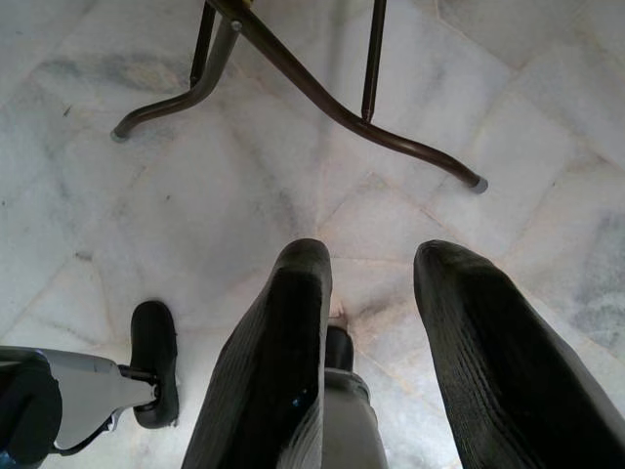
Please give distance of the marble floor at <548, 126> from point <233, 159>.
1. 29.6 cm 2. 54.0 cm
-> 2. 54.0 cm
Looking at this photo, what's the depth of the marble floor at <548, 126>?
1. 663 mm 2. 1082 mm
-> 1. 663 mm
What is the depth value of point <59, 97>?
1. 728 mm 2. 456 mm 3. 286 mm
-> 1. 728 mm
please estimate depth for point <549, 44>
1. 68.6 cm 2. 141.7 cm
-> 1. 68.6 cm
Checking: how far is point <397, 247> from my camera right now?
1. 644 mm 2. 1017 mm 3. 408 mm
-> 1. 644 mm
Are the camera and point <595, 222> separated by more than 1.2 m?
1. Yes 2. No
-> 2. No
